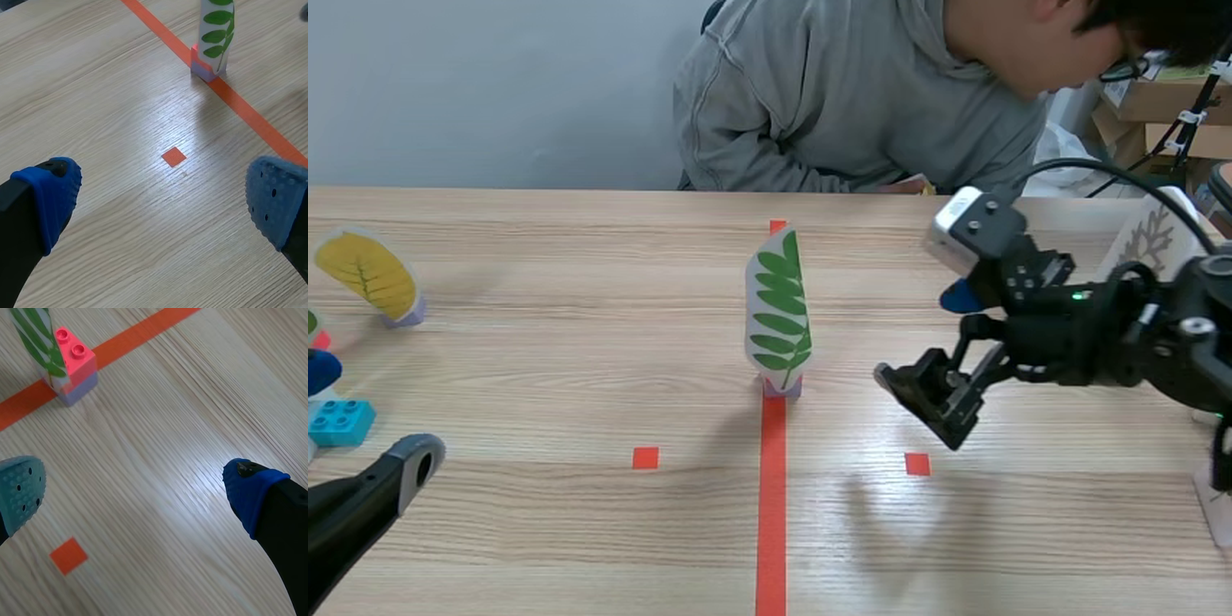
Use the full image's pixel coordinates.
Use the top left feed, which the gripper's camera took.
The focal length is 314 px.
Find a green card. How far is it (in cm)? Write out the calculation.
Pixel: (216, 9)
Edge pixels: (201, 16), (234, 18)
Size in the image = √((234 − 201)² + (18 − 16)²) = 33 px
Real size ≈ 3.4 cm
Distance = focal length × real size ÷ size in the image = 314 × 3.4 ÷ 33 = 32.4 cm
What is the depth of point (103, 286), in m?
0.286
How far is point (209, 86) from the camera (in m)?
0.386
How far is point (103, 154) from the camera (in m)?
0.356
